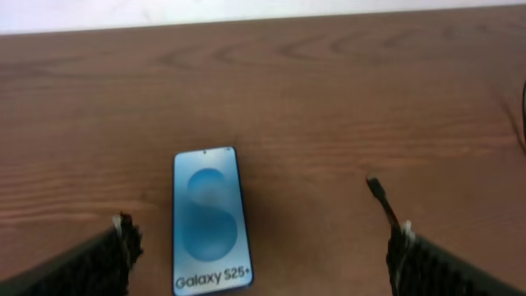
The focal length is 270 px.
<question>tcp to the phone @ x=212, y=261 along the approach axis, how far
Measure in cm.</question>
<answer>Around 11.0 cm</answer>
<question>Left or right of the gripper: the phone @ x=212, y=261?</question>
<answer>Left</answer>
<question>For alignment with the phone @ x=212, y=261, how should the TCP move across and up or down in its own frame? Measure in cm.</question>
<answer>Left 5.0 cm, down 13.7 cm</answer>
